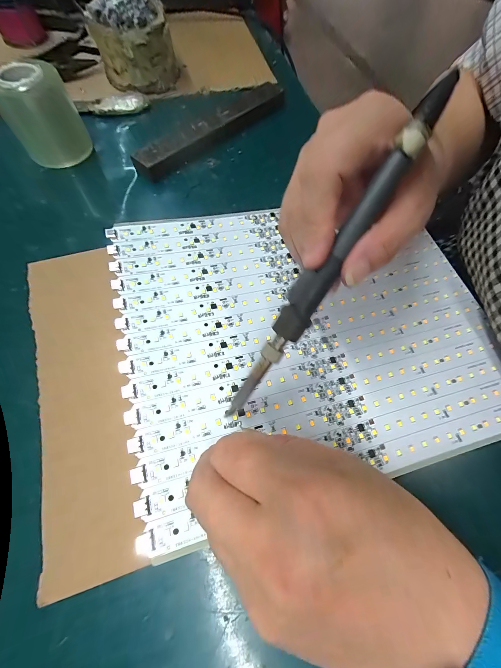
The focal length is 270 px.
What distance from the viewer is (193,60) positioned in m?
0.519

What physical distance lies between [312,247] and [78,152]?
1.064 ft

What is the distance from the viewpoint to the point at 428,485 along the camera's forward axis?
16.3cm

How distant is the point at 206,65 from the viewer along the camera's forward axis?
1.773 feet

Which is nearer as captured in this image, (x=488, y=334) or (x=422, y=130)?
(x=422, y=130)

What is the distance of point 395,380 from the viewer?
7.72 inches

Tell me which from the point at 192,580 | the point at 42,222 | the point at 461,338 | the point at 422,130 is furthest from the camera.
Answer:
the point at 42,222

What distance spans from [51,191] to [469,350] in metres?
0.413

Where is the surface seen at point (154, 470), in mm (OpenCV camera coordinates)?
(-57, 82, 161)

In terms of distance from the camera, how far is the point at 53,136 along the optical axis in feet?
0.991

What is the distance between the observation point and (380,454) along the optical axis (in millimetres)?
172

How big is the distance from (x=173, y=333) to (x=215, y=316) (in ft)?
0.109

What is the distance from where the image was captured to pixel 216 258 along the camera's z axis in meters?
0.241

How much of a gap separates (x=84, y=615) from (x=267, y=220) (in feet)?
1.004

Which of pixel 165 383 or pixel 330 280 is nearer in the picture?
pixel 330 280

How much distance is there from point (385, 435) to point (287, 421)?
0.068 metres

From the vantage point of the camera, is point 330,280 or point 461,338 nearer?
point 330,280

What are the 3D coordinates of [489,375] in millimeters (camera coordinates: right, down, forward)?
(181, 33, 196)

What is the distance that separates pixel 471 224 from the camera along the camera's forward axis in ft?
0.762

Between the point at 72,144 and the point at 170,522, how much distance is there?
1.235 feet

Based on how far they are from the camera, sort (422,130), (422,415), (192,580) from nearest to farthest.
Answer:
1. (422,130)
2. (192,580)
3. (422,415)

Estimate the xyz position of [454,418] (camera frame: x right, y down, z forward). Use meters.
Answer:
(0.145, 0.061, 0.183)

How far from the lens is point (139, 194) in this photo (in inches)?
11.71
